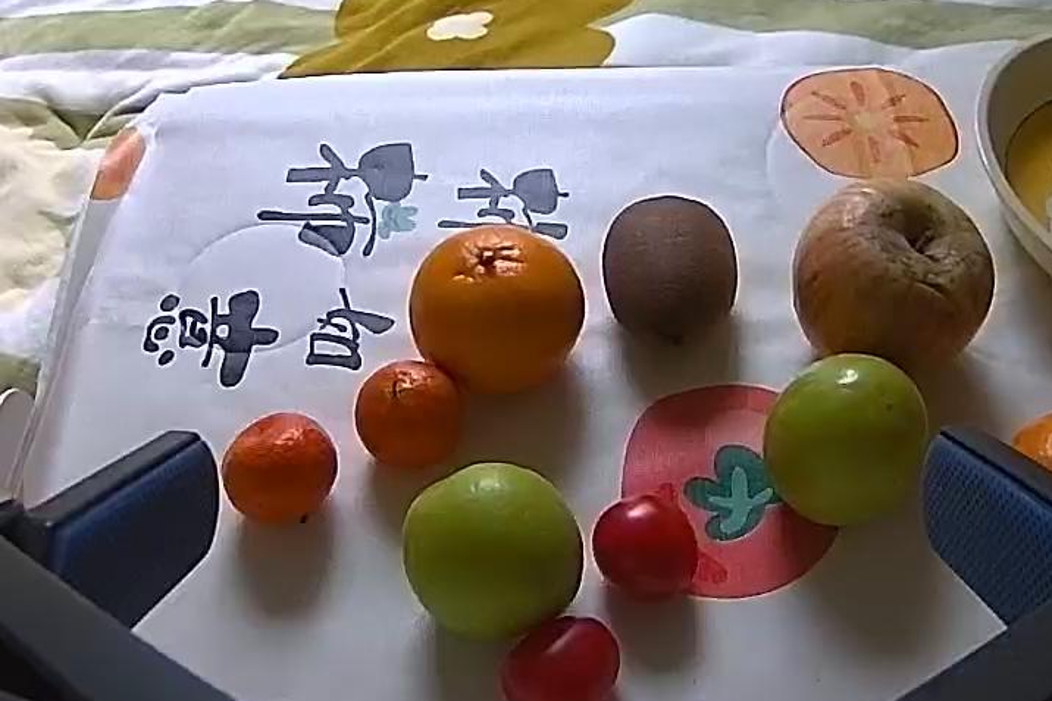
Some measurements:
To line the kiwi up horizontally with the brown wrinkled apple in the image, which way should it slide, right or left?
right
In a left-right flipped copy of this picture, which side would the brown wrinkled apple be on relative to the kiwi, left or right?
left
